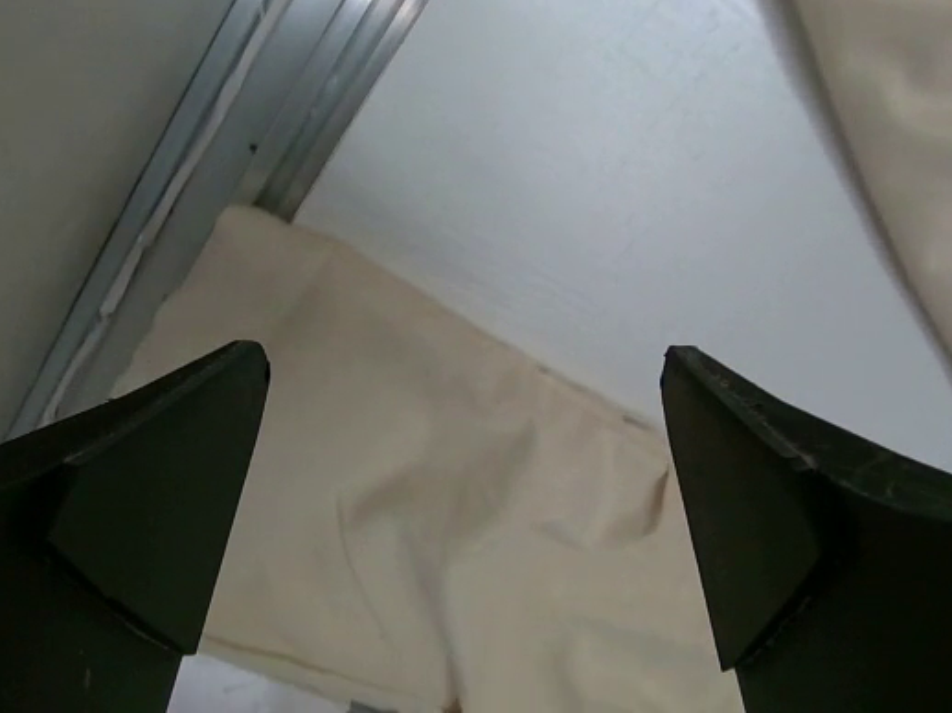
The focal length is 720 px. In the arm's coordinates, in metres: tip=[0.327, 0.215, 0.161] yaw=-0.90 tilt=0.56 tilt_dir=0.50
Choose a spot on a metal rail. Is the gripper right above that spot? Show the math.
Metal rail: at (337, 33)
Spot straight below the gripper: (436, 200)
Offset right in the image ~ -0.036 m
Offset up in the image ~ 0.063 m
Image right, in the arm's axes = (cos(yaw), sin(yaw)) = (cos(-0.90), sin(-0.90)) = (0.622, -0.783)
Image up, in the arm's axes = (-sin(yaw), cos(yaw)) = (0.783, 0.622)
Move = offset right * image right + offset up * image up = -0.036 * (0.622, -0.783) + 0.063 * (0.783, 0.622) = (0.027, 0.067) m
Target = tip + move = (0.327, 0.215) + (0.027, 0.067) = (0.354, 0.282) m
Distance to move = sqrt(0.027**2 + 0.067**2) = 0.072 m
Lined up (within 0.02 m)? 0.072 >= 0.02, so no
